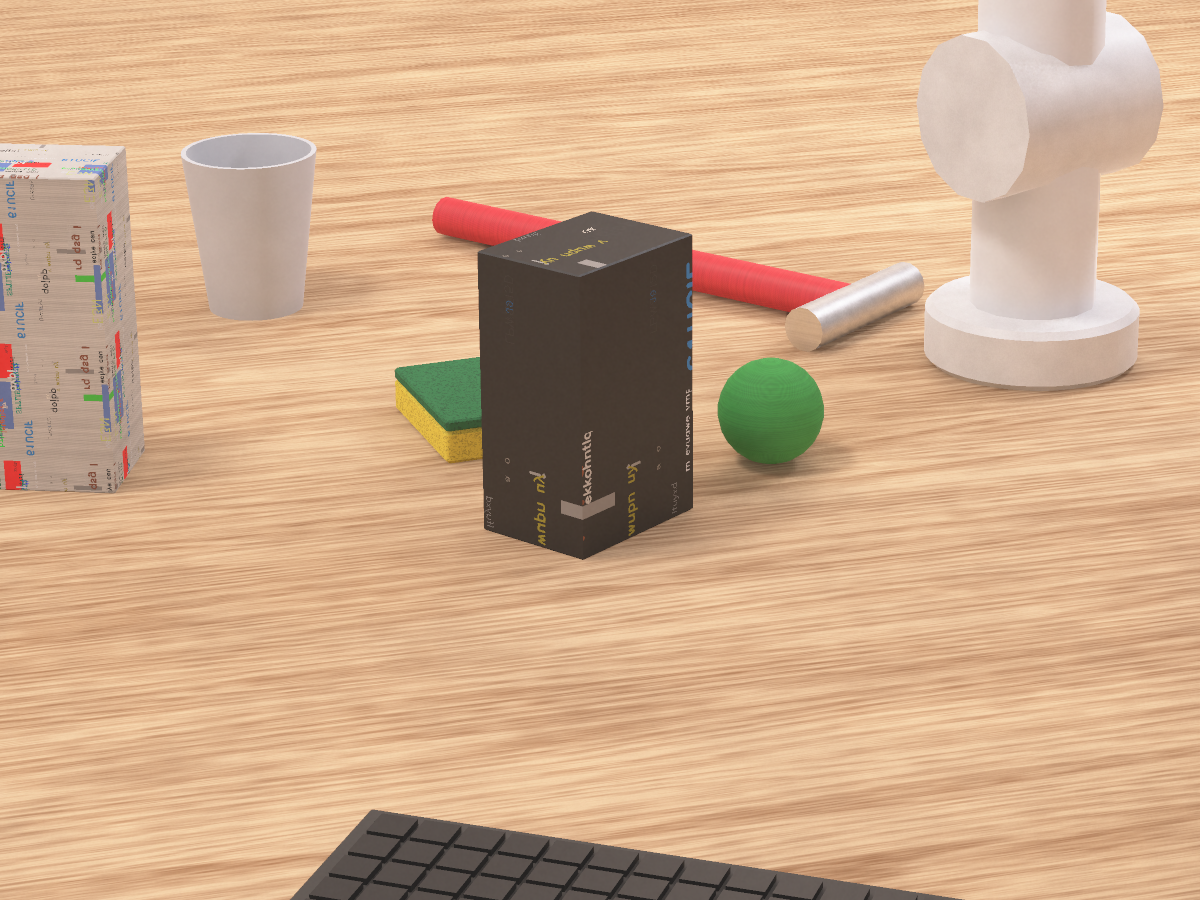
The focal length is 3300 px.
What depth would a depth sensor at the camera report for the cup?
Answer: 1.97 m
Check which is bigger: the box seen at x=586, y=382 or the cup.
Answer: the box
How wide is the ball, for grasping purposes?
Answer: 0.06 m
How far off is the box seen at x=586, y=382 from whoever took this picture?
Answer: 1.61 m
Give your best guess for how wide the cup is.
Answer: 0.07 m
Width of the box seen at x=586, y=382 greater than 0.06 m? (Y/N)
Answer: Y
